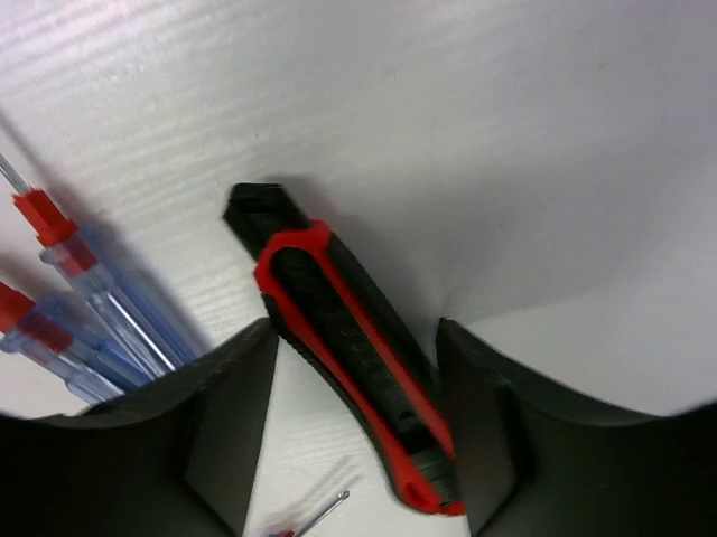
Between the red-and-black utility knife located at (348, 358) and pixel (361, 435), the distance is 58 mm.
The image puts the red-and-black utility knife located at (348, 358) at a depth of 137 mm.
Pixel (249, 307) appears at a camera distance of 149 mm.
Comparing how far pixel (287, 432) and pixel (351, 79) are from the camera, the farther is pixel (287, 432).
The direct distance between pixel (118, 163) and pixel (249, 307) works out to 59 mm.
